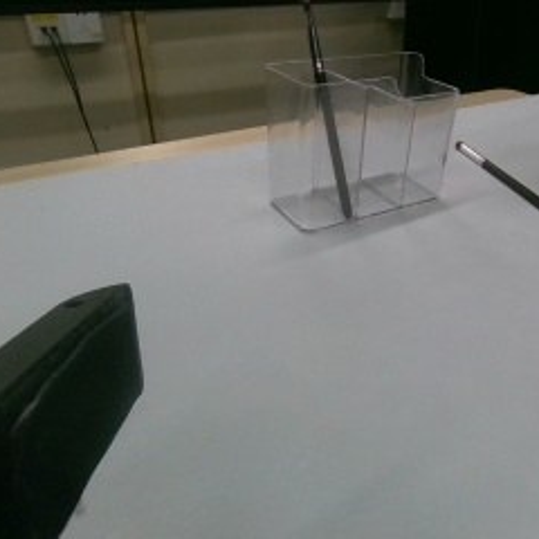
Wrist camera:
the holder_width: 13 centimetres.
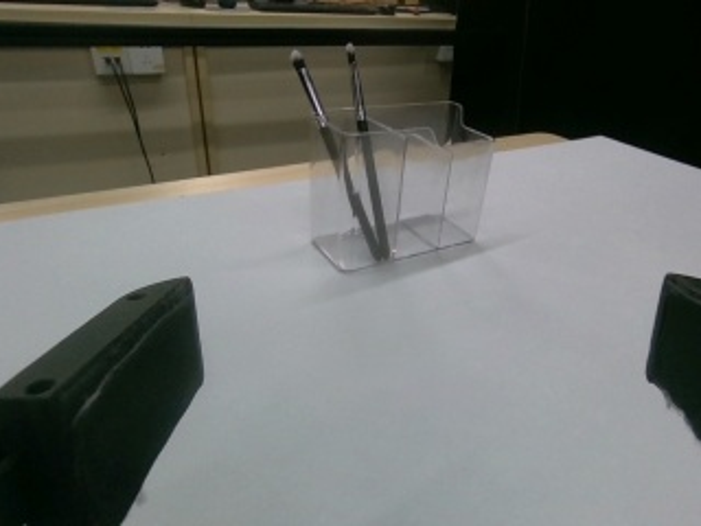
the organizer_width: 13 centimetres.
